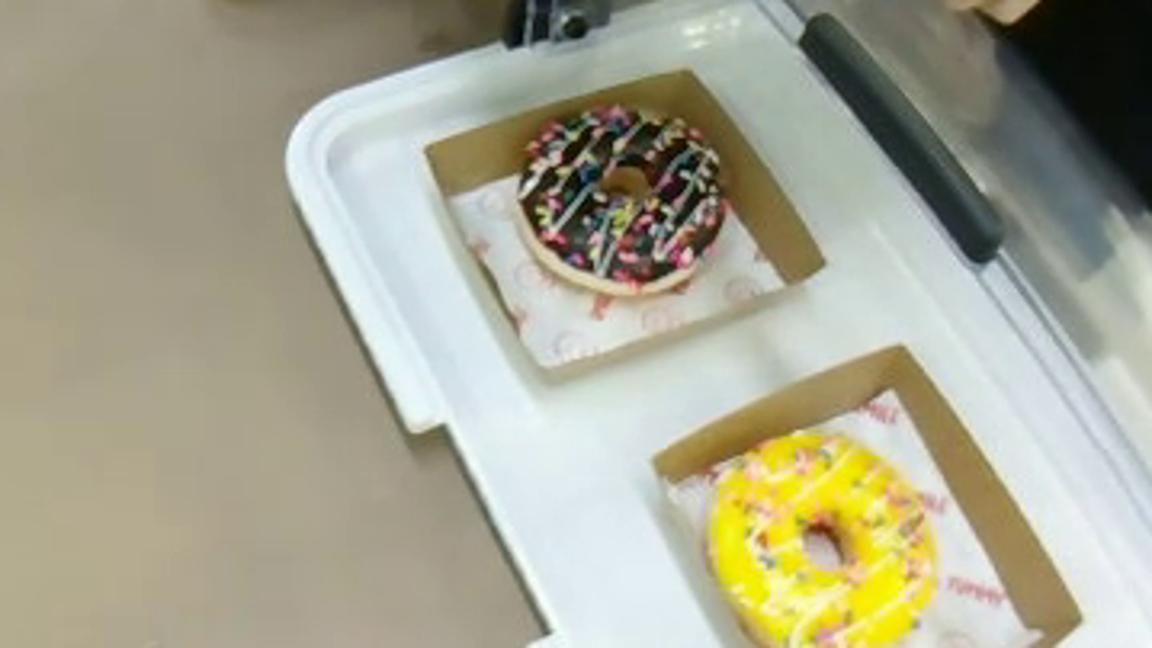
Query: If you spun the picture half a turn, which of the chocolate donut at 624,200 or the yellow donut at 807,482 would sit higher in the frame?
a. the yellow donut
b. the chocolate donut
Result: a
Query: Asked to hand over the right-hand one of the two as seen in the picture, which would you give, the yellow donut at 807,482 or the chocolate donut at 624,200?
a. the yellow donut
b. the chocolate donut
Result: a
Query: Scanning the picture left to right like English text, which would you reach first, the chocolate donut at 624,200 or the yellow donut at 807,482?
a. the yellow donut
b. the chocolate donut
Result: b
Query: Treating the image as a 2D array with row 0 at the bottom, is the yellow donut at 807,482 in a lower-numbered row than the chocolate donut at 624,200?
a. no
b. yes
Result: b
